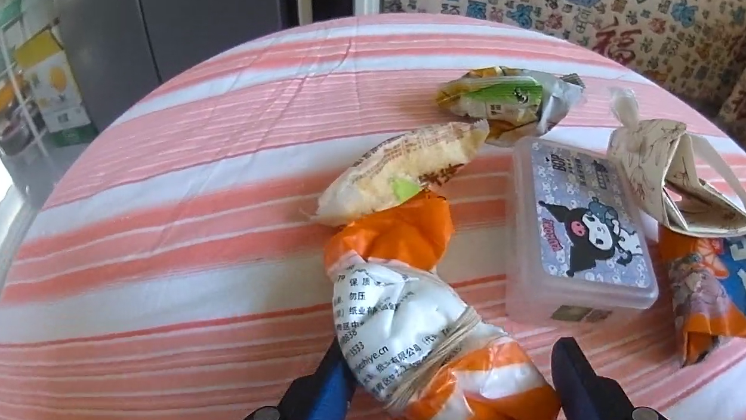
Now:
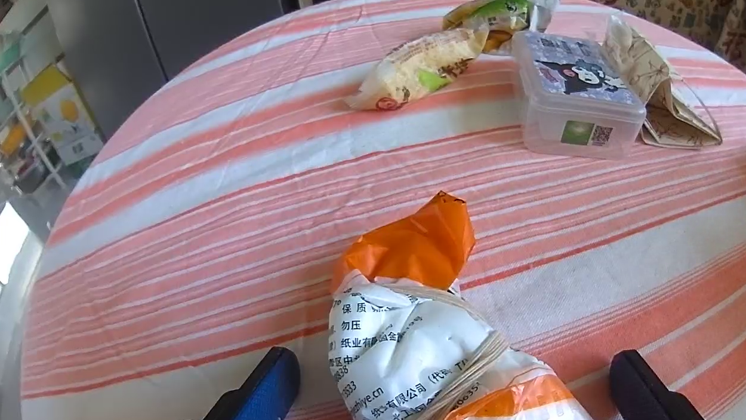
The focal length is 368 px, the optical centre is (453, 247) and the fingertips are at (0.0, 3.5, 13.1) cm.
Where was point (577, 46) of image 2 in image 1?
[593, 170]
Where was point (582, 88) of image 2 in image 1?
[589, 261]
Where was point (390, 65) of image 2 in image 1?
[356, 184]
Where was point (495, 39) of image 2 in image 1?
[496, 128]
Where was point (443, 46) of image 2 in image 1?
[428, 148]
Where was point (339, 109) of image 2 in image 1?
[294, 217]
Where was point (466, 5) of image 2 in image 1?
[468, 79]
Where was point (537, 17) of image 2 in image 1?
[551, 108]
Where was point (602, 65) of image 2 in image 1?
[619, 207]
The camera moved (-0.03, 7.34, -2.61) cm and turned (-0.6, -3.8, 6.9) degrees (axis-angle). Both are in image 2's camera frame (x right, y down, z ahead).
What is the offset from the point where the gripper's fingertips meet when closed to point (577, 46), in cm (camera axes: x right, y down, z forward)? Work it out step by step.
Match in image 1: (593, 170)
Lens distortion: too large to triangulate
Estimated depth ≈ 18.9 cm
Right of the camera ≈ 7.4 cm
Down from the camera ≈ -12.1 cm
Offset = (right, down, depth) − fingertips = (7.4, -12.1, 18.9) − (0.0, 3.5, 13.1) = (7.4, -15.6, 5.8) cm
Between the fingers? no
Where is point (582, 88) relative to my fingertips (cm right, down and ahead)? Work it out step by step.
Match in image 1: (589, 261)
Lens distortion: too large to triangulate
Estimated depth ≈ 15.8 cm
Right of the camera ≈ 6.2 cm
Down from the camera ≈ -7.7 cm
Offset = (right, down, depth) − fingertips = (6.2, -7.7, 15.8) − (0.0, 3.5, 13.1) = (6.2, -11.2, 2.7) cm
Between the fingers? no
